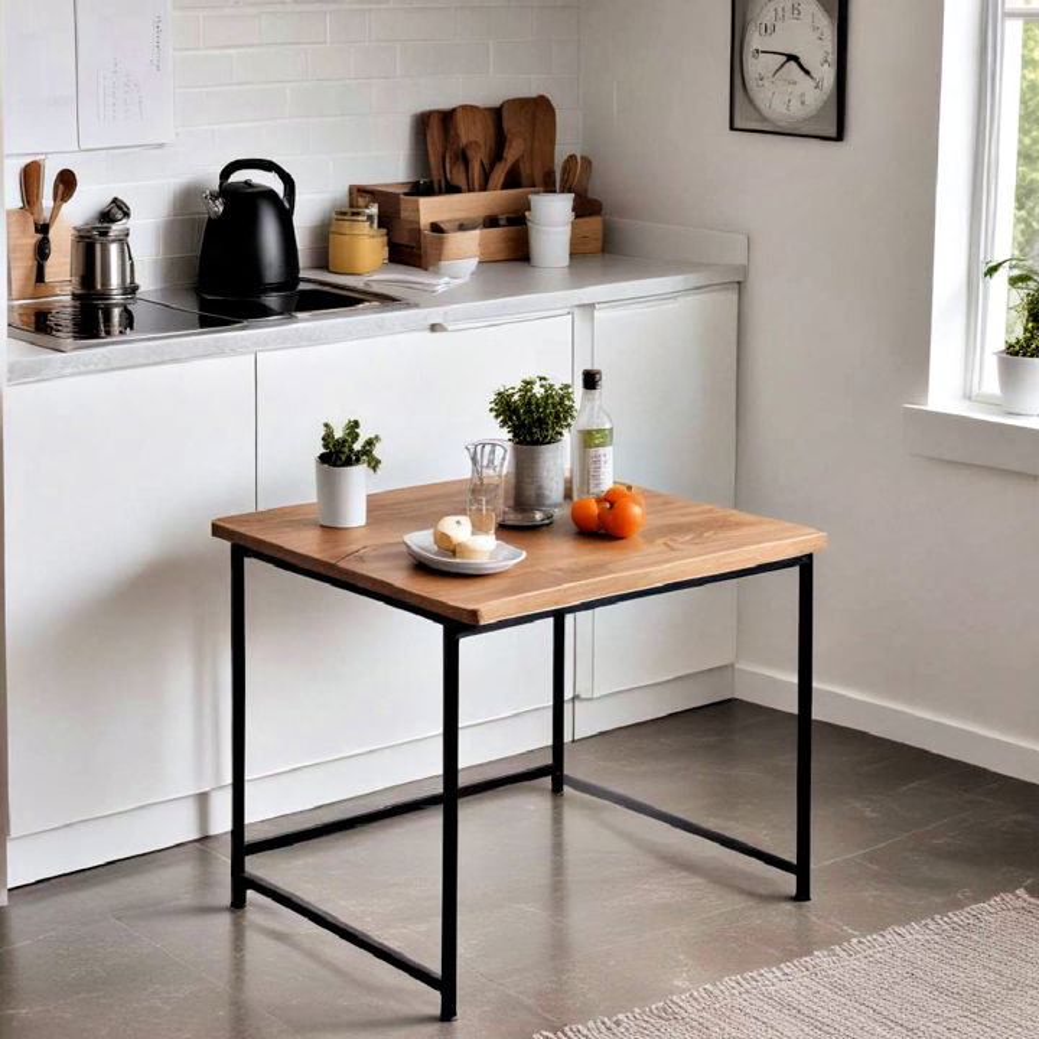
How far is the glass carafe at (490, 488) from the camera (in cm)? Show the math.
Opposite edges: (488, 439), (488, 536)
True size ≈ 17.4 cm
Size in pixels = 536 - 439 = 97 px
Focal length ≈ 2010 px
Distance from the camera = focal length × true size / size in pixels = 2010 × 17.4 / 97 = 360.6 cm
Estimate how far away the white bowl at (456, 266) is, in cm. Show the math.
Opposite edges: (434, 269), (478, 264)
True size ≈ 10.5 cm
Size in pixels = √((478 - 434)² + (269 - 264)²) = 44 px
Distance from the camera = focal length × true size / size in pixels = 2010 × 10.5 / 44 = 479.7 cm
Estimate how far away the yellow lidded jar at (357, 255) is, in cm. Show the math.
Opposite edges: (327, 252), (388, 252)
True size ≈ 14.3 cm
Size in pixels = 388 - 327 = 61 px
Distance from the camera = focal length × true size / size in pixels = 2010 × 14.3 / 61 = 471.2 cm
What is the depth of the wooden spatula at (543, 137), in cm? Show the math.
Opposite edges: (545, 96), (545, 191)
True size ≈ 24.4 cm
Size in pixels = 191 - 96 = 95 px
Distance from the camera = focal length × true size / size in pixels = 2010 × 24.4 / 95 = 516.3 cm
